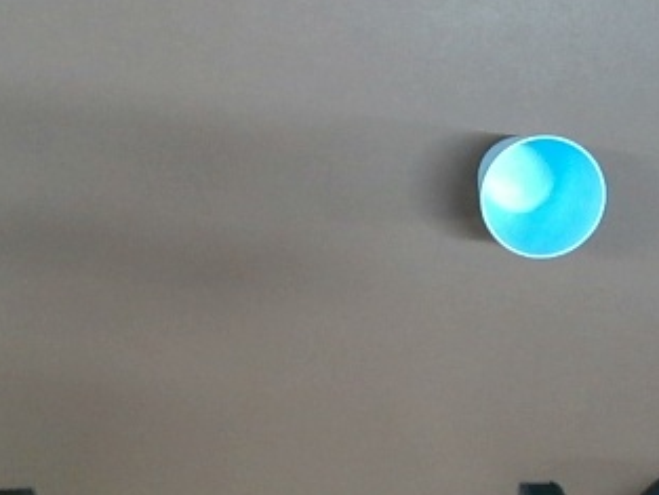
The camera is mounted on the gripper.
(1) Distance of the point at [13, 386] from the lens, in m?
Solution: 0.632 m
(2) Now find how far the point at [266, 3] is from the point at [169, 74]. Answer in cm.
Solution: 8.4 cm
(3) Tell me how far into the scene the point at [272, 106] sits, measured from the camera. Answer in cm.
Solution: 56.7 cm
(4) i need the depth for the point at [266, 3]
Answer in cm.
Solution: 54.8 cm
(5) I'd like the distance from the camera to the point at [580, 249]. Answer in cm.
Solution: 58.5 cm
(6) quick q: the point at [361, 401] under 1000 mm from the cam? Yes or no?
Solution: yes
